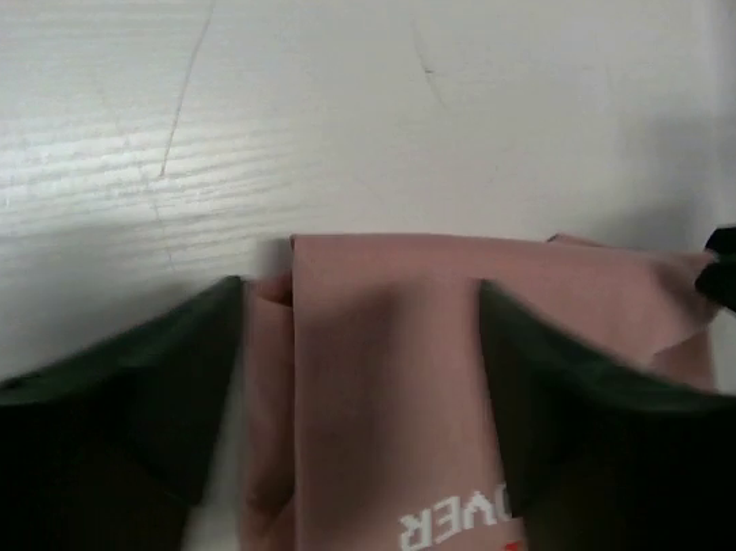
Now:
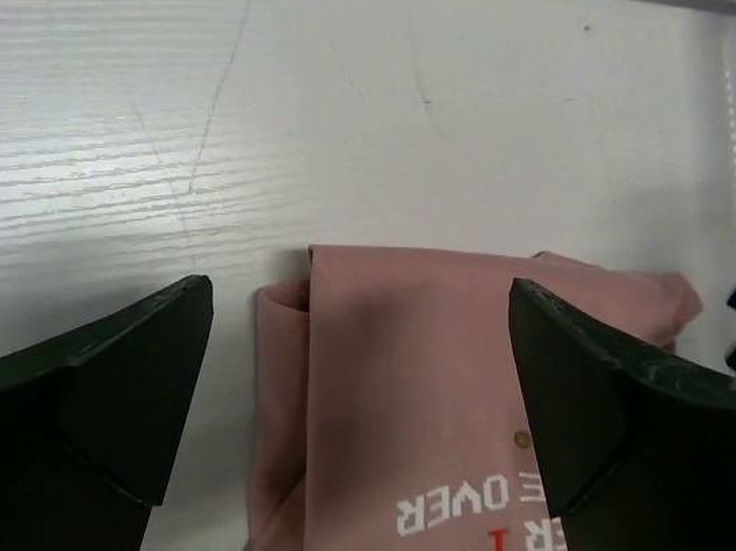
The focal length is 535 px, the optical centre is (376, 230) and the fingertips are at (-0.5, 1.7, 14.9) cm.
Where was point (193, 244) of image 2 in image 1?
[168, 235]
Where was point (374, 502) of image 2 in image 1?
[373, 518]
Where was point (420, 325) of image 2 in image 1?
[422, 319]
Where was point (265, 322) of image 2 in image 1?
[251, 319]
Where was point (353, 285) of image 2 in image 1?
[340, 277]
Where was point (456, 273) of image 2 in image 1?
[459, 261]
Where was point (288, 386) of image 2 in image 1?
[276, 389]
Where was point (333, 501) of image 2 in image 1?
[326, 518]
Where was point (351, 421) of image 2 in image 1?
[342, 428]
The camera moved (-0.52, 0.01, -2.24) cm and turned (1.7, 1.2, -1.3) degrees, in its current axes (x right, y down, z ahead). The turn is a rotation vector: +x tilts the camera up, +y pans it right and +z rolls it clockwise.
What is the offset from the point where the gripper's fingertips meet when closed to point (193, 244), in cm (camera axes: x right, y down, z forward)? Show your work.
Same point in image 1: (168, 235)
Lens distortion: small
With the camera's turn undone = (168, 235) rotated by (-1.7, -1.2, 1.3) degrees = (155, 246)
Shift in x = 155 − 193 = -38 px
Pixels from centre = 155 − 376 = -221 px
Depth = (focal length × move right − pixels from centre × move ahead) ÷ shift = (535 × (-0.52) − (-221) × (-2.24)) ÷ (-38) = (-278.2 − 495.04) ÷ (-38) = -773.24 ÷ (-38) = 20.3 cm
Right of the camera = (x − centre x) × depth ÷ focal length = (193 − 376) × 20.3 ÷ 535 = -6.9 cm
Down from the camera = (y − centre y) × depth ÷ focal length = (244 − 230) × 20.3 ÷ 535 = 0.5 cm
From the fingertips = (right, down, depth) − fingertips = (-6.9, 0.5, 20.3) − (-0.5, 1.7, 14.9) = (-6.4, -1.2, 5.4) cm
Between the fingers? no
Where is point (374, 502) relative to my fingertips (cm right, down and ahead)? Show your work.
Same point in image 1: (373, 518)
Lens distortion: small
With the camera's turn undone = (373, 518) rotated by (-1.7, -1.2, 1.3) degrees = (355, 539)
Shift in y = 539 − 502 = 37 px
Pixels from centre = 539 − 230 = 309 px
Depth = (focal length × move down − pixels from centre × move ahead) ÷ shift = (535 × 0.01 − 309 × (-2.24)) ÷ 37 = (5.35 − (-692.16)) ÷ 37 = 697.51 ÷ 37 = 18.9 cm
Right of the camera = (x − centre x) × depth ÷ focal length = (374 − 376) × 18.9 ÷ 535 = -0.1 cm
Down from the camera = (y − centre y) × depth ÷ focal length = (502 − 230) × 18.9 ÷ 535 = 9.6 cm
From the fingertips = (right, down, depth) − fingertips = (-0.1, 9.6, 18.9) − (-0.5, 1.7, 14.9) = (0.4, 7.9, 4.0) cm
Between the fingers? no
